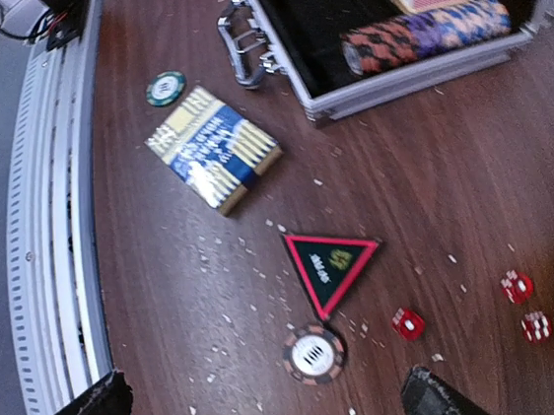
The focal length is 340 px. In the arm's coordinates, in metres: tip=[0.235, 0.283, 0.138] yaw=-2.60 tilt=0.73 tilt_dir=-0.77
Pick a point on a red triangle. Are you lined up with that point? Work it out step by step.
Red triangle: pixel (323, 308)
Spot straight below the gripper: (310, 348)
Offset right in the picture ≈ 0.010 m
Offset up in the picture ≈ 0.027 m
Picture right, in the arm's axes = (cos(yaw), sin(yaw)) = (cos(-2.60), sin(-2.60)) = (-0.857, -0.516)
Picture up, in the arm's axes = (-sin(yaw), cos(yaw)) = (0.516, -0.857)
Move = offset right × picture right + offset up × picture up = 0.010 × (-0.857, -0.516) + 0.027 × (0.516, -0.857) = (0.005, -0.028) m
Target = tip + move = (0.235, 0.283) + (0.005, -0.028) = (0.240, 0.255) m
Length of the move = √(0.005² + (-0.028)²) = 0.028 m
Lined up (within 0.02 m)? 0.028 ≥ 0.02, so no
